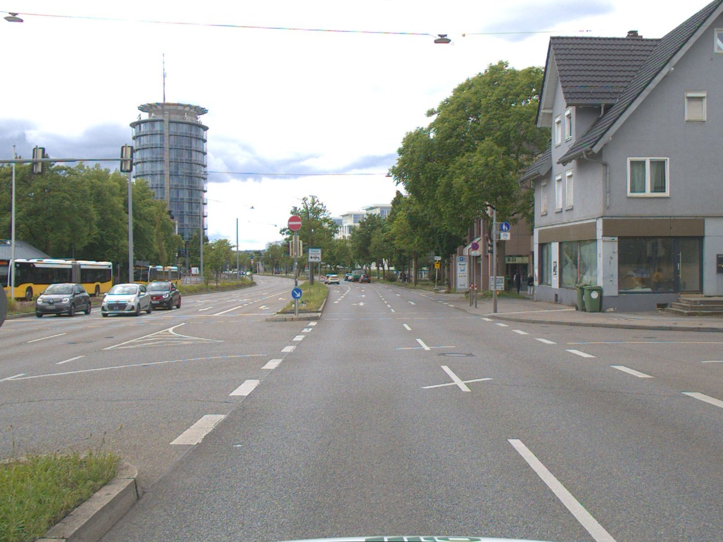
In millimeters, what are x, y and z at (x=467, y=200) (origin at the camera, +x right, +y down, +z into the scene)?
(6355, -3996, 43260)

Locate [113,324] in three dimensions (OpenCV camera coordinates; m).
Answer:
(-9.46, 1.94, 28.22)

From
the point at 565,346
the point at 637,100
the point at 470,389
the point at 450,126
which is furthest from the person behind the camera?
the point at 450,126

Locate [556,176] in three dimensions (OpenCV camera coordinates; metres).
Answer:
(9.54, -4.42, 35.42)

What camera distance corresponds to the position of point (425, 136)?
46.9 metres

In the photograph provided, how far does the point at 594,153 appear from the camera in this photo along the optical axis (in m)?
29.7

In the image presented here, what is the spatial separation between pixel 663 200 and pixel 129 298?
79.1 feet

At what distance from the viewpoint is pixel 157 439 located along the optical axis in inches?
271

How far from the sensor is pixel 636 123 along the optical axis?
93.6 feet

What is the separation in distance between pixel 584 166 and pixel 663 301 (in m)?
6.58

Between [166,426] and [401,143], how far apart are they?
42.8 m

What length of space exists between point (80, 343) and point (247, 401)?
12.0 metres

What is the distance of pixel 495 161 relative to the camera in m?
43.1

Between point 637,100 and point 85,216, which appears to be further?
point 85,216

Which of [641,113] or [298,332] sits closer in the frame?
[298,332]

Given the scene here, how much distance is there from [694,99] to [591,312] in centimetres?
920

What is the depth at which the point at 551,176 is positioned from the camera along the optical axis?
119 feet

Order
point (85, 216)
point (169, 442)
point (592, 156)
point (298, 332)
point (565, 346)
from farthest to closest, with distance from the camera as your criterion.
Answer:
point (85, 216) → point (592, 156) → point (298, 332) → point (565, 346) → point (169, 442)

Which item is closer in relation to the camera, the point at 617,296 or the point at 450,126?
the point at 617,296

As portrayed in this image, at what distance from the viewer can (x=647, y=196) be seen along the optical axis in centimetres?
2803

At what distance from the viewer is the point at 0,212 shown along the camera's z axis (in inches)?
2876

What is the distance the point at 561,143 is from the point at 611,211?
6812 millimetres

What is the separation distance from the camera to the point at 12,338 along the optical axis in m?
22.2
